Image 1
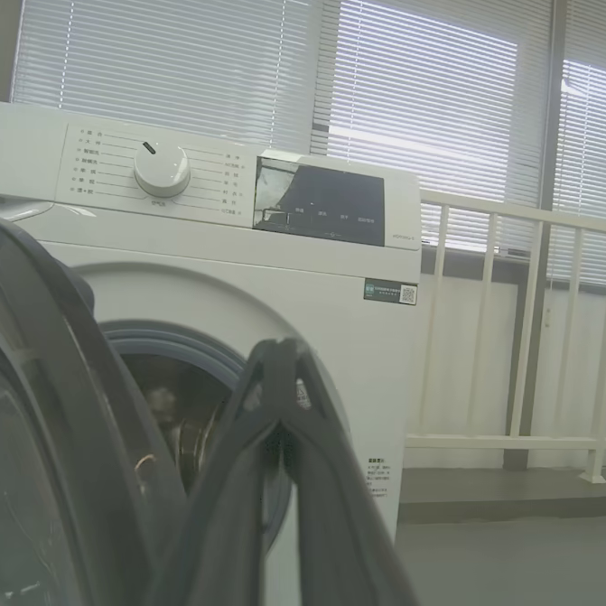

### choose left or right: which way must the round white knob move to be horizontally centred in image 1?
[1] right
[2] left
1

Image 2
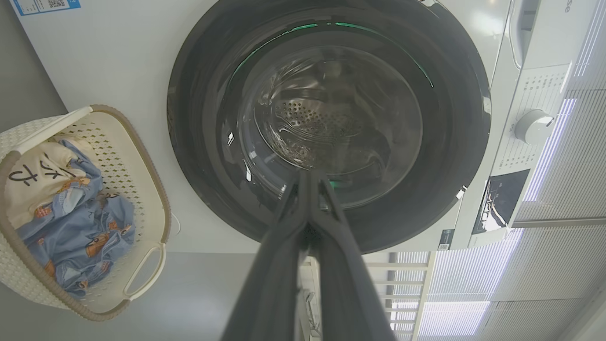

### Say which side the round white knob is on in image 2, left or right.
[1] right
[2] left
1

